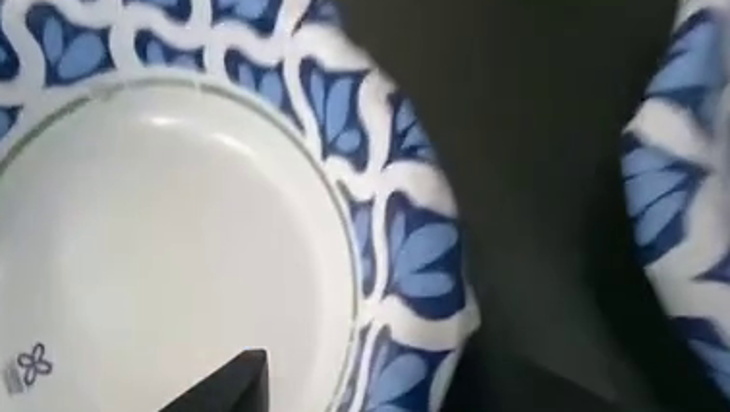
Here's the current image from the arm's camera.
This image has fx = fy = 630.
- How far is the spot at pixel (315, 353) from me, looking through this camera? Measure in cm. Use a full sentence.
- From the viewpoint of this photo, the spot at pixel (315, 353) is 16.4 cm away.
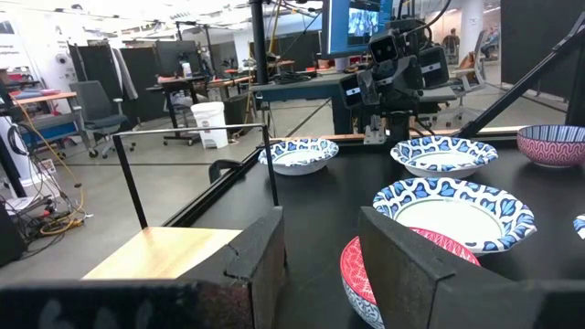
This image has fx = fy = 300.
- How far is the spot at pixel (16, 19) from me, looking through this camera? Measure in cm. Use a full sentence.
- From the viewpoint of this photo, the spot at pixel (16, 19) is 456.1 cm away.
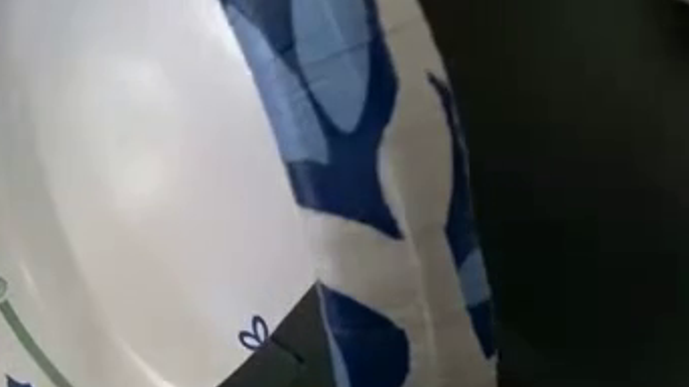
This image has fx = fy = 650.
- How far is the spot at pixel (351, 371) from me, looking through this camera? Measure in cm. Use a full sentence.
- From the viewpoint of this photo, the spot at pixel (351, 371) is 6.2 cm away.
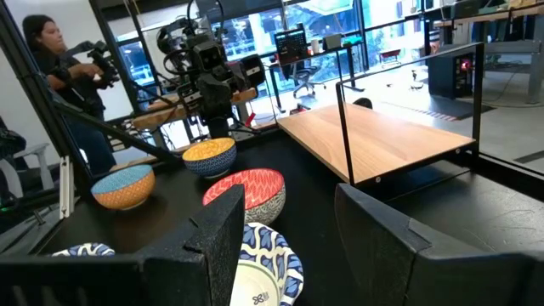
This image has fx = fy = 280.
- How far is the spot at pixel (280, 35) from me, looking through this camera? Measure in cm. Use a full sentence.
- From the viewpoint of this photo, the spot at pixel (280, 35) is 363.4 cm away.
